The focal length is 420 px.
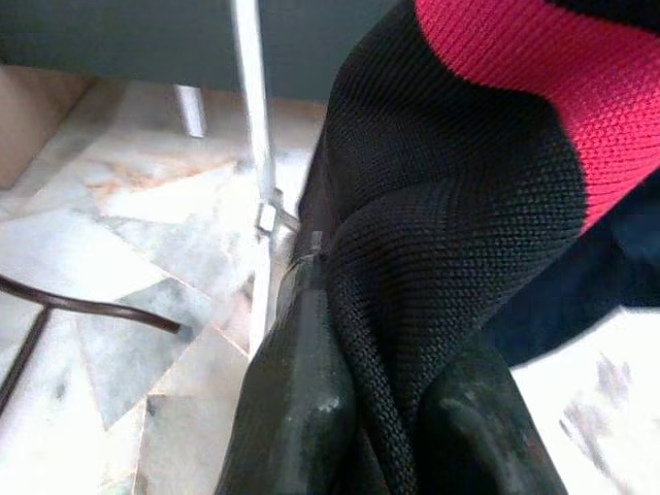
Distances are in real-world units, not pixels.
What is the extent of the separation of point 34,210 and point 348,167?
1062mm

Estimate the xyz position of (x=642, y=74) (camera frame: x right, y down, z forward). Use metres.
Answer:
(0.039, -0.022, 0.053)

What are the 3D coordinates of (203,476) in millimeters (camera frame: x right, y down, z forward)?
(-207, 362, 647)

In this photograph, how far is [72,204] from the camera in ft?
3.055

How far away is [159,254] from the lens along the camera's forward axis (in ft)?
2.893

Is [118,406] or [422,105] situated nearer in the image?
[422,105]

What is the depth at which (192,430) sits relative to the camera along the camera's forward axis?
686 mm

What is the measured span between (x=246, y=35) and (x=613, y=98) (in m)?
0.376

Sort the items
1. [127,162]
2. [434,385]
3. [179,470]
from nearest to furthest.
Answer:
1. [434,385]
2. [179,470]
3. [127,162]

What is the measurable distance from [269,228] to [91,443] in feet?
1.526

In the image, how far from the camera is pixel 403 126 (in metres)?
0.074

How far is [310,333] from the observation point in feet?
0.201

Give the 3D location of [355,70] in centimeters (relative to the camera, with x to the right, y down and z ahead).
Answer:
(0.4, -3.3, 7.8)

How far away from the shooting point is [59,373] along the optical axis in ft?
2.356

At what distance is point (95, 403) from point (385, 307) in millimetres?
798

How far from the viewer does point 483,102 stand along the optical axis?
0.208ft

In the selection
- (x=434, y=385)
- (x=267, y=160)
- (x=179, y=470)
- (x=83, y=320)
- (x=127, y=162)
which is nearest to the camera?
(x=434, y=385)

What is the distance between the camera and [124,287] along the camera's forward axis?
0.828m

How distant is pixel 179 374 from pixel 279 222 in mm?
368

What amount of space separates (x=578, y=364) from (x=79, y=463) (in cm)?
91.1

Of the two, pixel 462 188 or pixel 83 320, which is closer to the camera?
pixel 462 188

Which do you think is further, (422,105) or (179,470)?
(179,470)

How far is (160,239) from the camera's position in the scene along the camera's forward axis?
0.903 m
